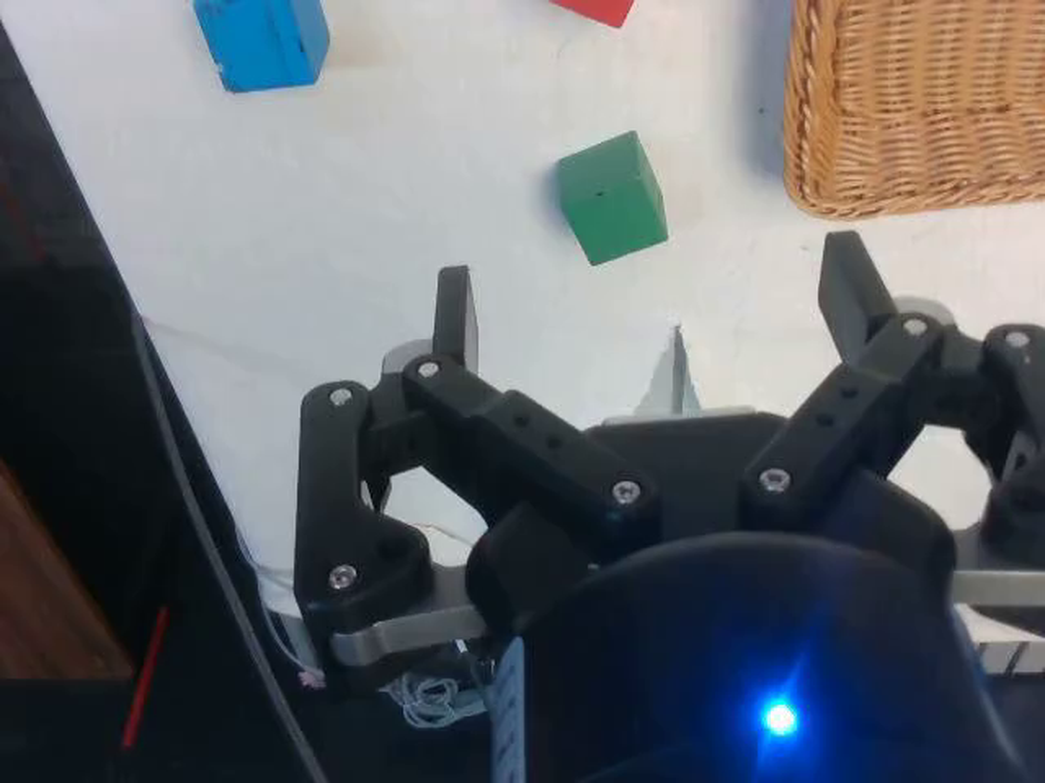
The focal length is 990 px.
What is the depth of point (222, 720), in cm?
113.0
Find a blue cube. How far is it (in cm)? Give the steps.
Pixel: (266, 44)
Opposite edges: (209, 45), (327, 45)
Apparent span = 327 − 209 = 118 px
Physical span ≈ 6.2 cm
Distance from the camera = focal length × physical span / apparent span = 990 × 6.2 / 118 = 52.0 cm
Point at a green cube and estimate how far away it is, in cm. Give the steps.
Pixel: (611, 199)
Opposite edges: (590, 147), (632, 252)
Apparent span = √((632 − 590)² + (252 − 147)²) = 113 px
Physical span ≈ 6.7 cm
Distance from the camera = focal length × physical span / apparent span = 990 × 6.7 / 113 = 58.7 cm
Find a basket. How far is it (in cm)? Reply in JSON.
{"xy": [916, 101], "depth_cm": 55.8}
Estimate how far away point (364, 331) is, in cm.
71.0
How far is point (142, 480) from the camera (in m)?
1.343
